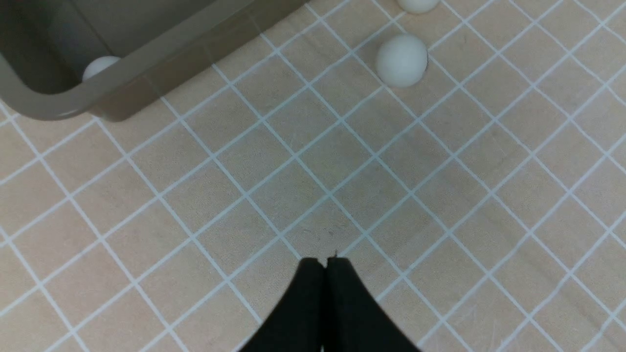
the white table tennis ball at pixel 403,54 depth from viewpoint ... 32.9 cm
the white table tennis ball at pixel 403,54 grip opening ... 3.8 cm
